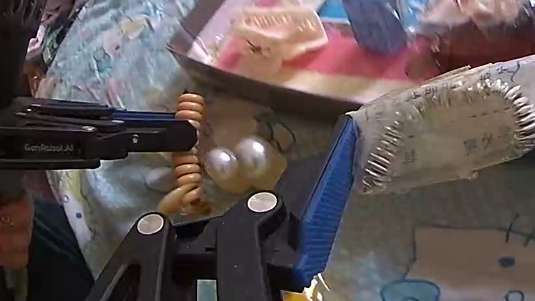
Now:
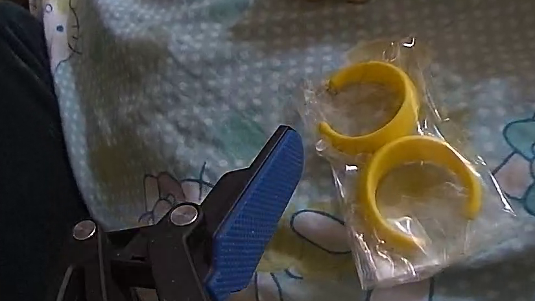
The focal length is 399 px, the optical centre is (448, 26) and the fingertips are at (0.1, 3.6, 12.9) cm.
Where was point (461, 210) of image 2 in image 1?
out of view
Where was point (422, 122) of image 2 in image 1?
[311, 296]
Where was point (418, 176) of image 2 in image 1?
out of view
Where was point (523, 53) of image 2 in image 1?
[394, 223]
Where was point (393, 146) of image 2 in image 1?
out of view
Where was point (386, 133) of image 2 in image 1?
out of view
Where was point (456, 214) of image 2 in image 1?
out of view
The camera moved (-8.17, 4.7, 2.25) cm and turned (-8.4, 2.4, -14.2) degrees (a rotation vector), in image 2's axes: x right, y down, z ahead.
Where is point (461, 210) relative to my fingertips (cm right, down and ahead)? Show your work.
Same point in image 1: out of view, so can't triangulate
Depth by eye ≈ 11.2 cm
Right of the camera ≈ 0.4 cm
Down from the camera ≈ 5.6 cm
From the fingertips = (right, down, depth) - fingertips = (0.4, 5.6, 11.2) - (0.1, 3.6, 12.9) = (0.3, 2.0, -1.7) cm
Would closing now pinch that exact spot? maybe
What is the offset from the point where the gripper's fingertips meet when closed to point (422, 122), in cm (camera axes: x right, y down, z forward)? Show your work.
Same point in image 1: (311, 296)
Lens distortion: too large to triangulate
Depth by eye ≈ 14.0 cm
Right of the camera = (x - centre x) * depth / focal length = (422 - 448) * 14.0 / 399 = -0.9 cm
Down from the camera = (y - centre y) * depth / focal length = (122 - 26) * 14.0 / 399 = 3.4 cm
From the fingertips = (right, down, depth) - fingertips = (-0.9, 3.4, 14.0) - (0.1, 3.6, 12.9) = (-1.0, -0.2, 1.1) cm
Would closing now pinch that exact spot? maybe
